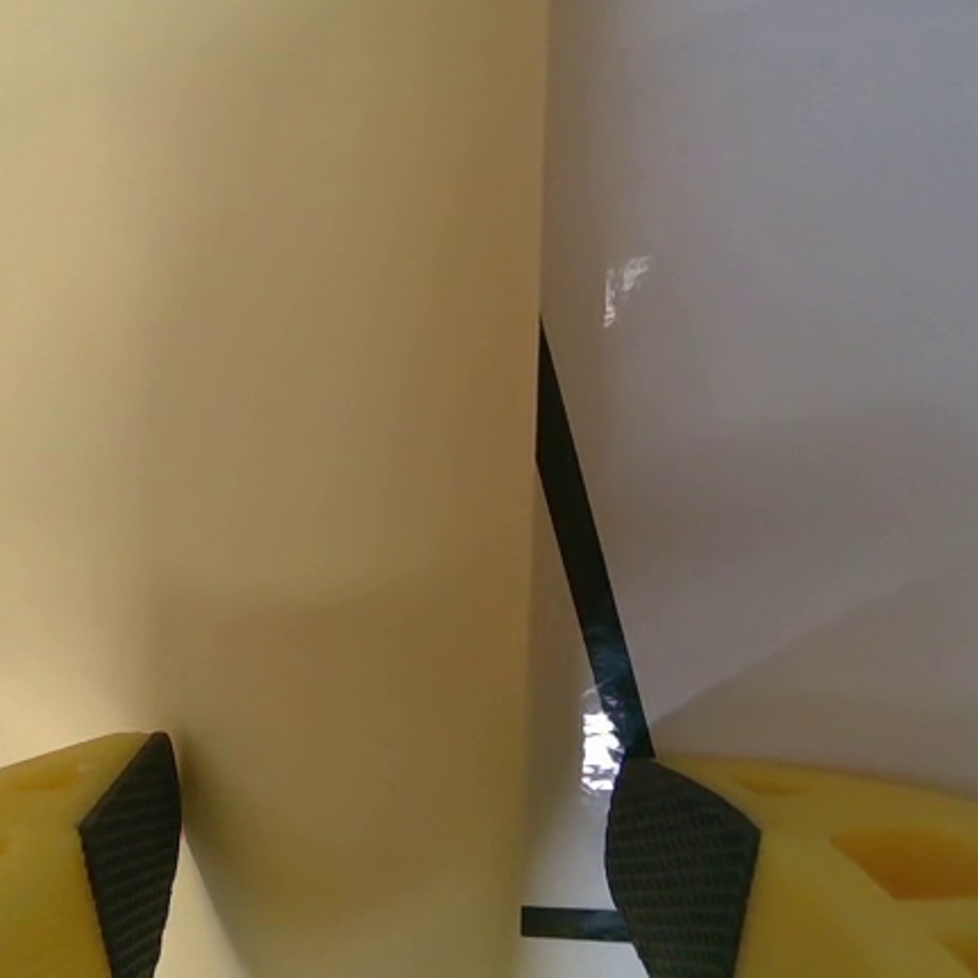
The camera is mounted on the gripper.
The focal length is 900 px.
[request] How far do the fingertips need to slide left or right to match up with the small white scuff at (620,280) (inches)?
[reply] 0.7 in to the right
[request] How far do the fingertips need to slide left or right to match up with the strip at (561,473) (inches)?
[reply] 0.5 in to the right
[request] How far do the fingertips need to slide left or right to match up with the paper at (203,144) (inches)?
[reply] 0.8 in to the left
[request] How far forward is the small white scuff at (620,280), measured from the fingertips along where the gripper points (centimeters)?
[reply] 0.6 cm
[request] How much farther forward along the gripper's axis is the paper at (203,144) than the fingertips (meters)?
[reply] 0.024 m
